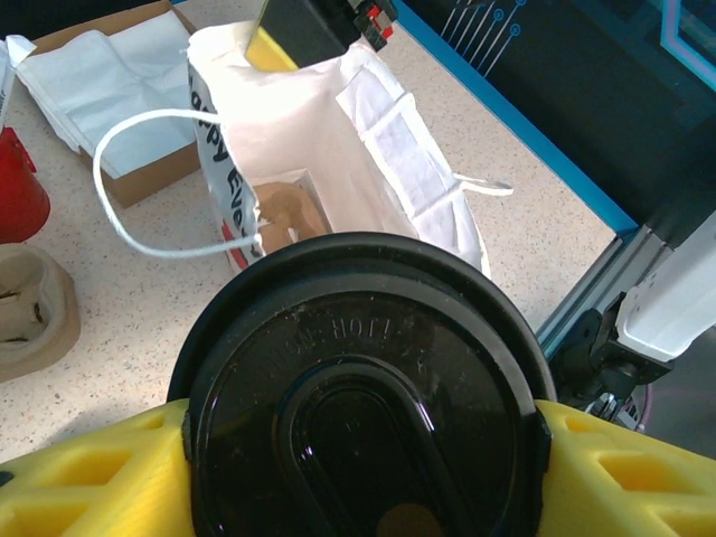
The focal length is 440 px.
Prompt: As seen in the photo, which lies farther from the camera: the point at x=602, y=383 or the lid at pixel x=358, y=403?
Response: The point at x=602, y=383 is deeper.

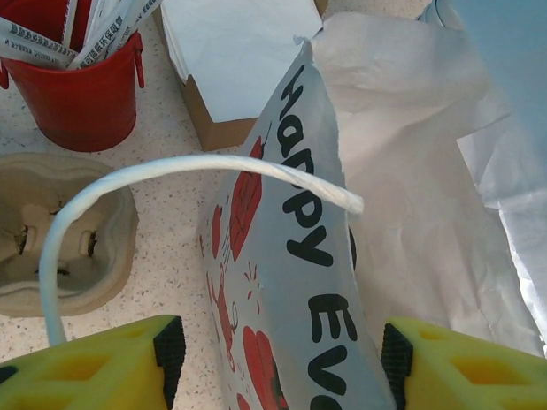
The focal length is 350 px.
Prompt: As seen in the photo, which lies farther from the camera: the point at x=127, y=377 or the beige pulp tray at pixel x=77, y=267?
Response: The beige pulp tray at pixel x=77, y=267 is deeper.

